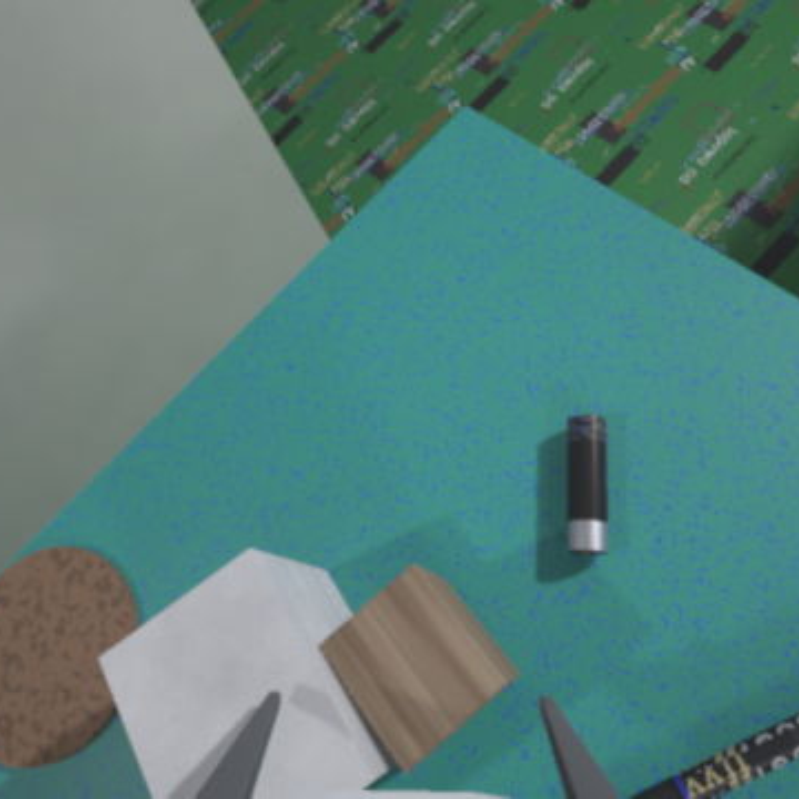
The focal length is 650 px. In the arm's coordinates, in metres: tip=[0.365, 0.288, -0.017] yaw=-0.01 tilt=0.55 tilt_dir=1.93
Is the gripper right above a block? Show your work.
Block: pixel (418, 664)
Where the gripper would land: (415, 697)
Offset right in the picture ≈ 0.001 m
Offset up in the picture ≈ 0.009 m
Picture right, in the arm's axes = (cos(yaw), sin(yaw)) = (cos(-0.01), sin(-0.01)) = (1.000, -0.010)
Picture up, in the arm's axes = (-sin(yaw), cos(yaw)) = (0.010, 1.000)
Move = offset right × picture right + offset up × picture up = 0.001 × (1.000, -0.010) + 0.009 × (0.010, 1.000) = (0.001, 0.009) m
Target = tip + move = (0.365, 0.288) + (0.001, 0.009) = (0.366, 0.297) m
Distance to move = √(0.001² + 0.009²) = 0.009 m
Lined up (within 0.02 m)? 0.009 < 0.02, so yes
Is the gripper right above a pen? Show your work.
Pen: pixel (795, 735)
Where the gripper would land: (415, 697)
Offset right in the picture ≈ 0.108 m
Offset up in the picture ≈ -0.010 m
Picture right, in the arm's axes = (cos(yaw), sin(yaw)) = (cos(-0.01), sin(-0.01)) = (1.000, -0.010)
Picture up, in the arm's axes = (-sin(yaw), cos(yaw)) = (0.010, 1.000)
Move = offset right × picture right + offset up × picture up = 0.108 × (1.000, -0.010) + (-0.010) × (0.010, 1.000) = (0.108, -0.011) m
Target = tip + move = (0.365, 0.288) + (0.108, -0.011) = (0.473, 0.277) m
Distance to move = √(0.108² + (-0.011)²) = 0.109 m
Lined up (within 0.02 m)? 0.109 ≥ 0.02, so no
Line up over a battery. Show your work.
Battery: pixel (587, 487)
Where the gripper would land: (415, 697)
Offset right in the picture ≈ 0.053 m
Offset up in the picture ≈ 0.068 m
Picture right, in the arm's axes = (cos(yaw), sin(yaw)) = (cos(-0.01), sin(-0.01)) = (1.000, -0.010)
Picture up, in the arm's axes = (-sin(yaw), cos(yaw)) = (0.010, 1.000)
Move = offset right × picture right + offset up × picture up = 0.053 × (1.000, -0.010) + 0.068 × (0.010, 1.000) = (0.054, 0.067) m
Target = tip + move = (0.365, 0.288) + (0.054, 0.067) = (0.419, 0.355) m
Distance to move = √(0.054² + 0.067²) = 0.086 m
Lined up already (within 0.02 m)? 0.086 ≥ 0.02, so no
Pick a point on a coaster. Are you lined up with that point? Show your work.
Coaster: pixel (43, 655)
Where the gripper would land: (415, 697)
Offset right in the picture ≈ -0.171 m
Offset up in the picture ≈ 0.007 m
Picture right, in the arm's axes = (cos(yaw), sin(yaw)) = (cos(-0.01), sin(-0.01)) = (1.000, -0.010)
Picture up, in the arm's axes = (-sin(yaw), cos(yaw)) = (0.010, 1.000)
Move = offset right × picture right + offset up × picture up = -0.171 × (1.000, -0.010) + 0.007 × (0.010, 1.000) = (-0.171, 0.009) m
Target = tip + move = (0.365, 0.288) + (-0.171, 0.009) = (0.194, 0.297) m
Distance to move = √((-0.171)² + 0.009²) = 0.171 m
Lined up (within 0.02 m)? 0.171 ≥ 0.02, so no
